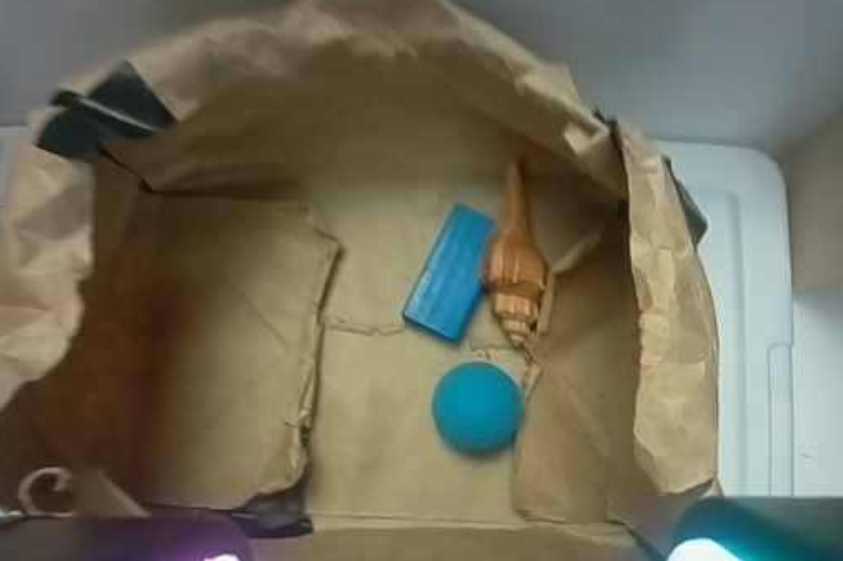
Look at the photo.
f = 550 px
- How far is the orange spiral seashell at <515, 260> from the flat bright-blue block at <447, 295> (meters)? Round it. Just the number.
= 0.04
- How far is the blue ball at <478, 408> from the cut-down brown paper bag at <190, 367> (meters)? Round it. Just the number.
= 0.14
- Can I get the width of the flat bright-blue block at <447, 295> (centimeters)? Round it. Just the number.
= 3
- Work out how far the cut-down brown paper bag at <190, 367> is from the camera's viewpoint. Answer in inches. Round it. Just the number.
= 11
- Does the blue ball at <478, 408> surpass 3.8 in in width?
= No.
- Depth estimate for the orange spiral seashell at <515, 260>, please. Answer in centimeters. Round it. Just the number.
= 25
